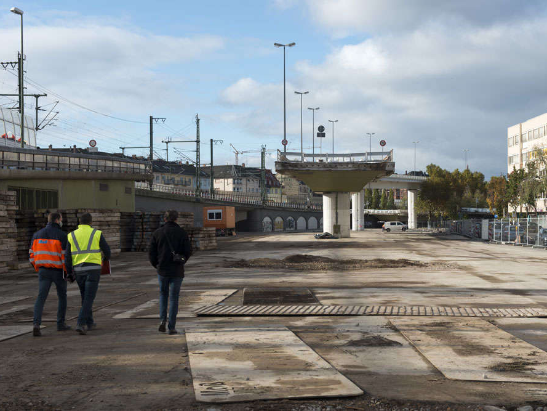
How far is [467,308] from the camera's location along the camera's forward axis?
1015 centimetres

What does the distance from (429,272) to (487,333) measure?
1072 cm

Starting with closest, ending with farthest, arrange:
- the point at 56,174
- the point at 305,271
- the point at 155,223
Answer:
1. the point at 305,271
2. the point at 155,223
3. the point at 56,174

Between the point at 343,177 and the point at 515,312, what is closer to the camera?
the point at 515,312

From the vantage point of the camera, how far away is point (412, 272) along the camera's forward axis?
18247mm

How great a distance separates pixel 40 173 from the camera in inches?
1500

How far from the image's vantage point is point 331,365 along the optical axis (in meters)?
5.94

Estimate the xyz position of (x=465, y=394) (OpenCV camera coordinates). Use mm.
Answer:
(1767, 1733, 4971)

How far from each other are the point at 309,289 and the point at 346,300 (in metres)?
2.32

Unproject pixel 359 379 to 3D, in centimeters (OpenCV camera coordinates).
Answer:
(86, 174, 543)

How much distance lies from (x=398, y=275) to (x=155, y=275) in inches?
317

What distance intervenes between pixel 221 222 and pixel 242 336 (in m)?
57.7

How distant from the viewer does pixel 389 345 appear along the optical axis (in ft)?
22.9

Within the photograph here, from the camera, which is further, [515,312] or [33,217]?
[33,217]

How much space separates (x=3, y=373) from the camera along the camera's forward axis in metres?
5.81

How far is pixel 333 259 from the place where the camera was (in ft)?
78.4

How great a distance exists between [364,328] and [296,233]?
70.6m

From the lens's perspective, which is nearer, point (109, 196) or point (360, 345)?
point (360, 345)

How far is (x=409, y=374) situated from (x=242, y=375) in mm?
1739

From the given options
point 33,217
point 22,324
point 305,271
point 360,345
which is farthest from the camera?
point 33,217

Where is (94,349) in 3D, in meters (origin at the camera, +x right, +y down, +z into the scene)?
(-2.29, 1.83, 6.97)

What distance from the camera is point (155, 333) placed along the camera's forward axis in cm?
797

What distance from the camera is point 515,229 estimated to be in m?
38.7
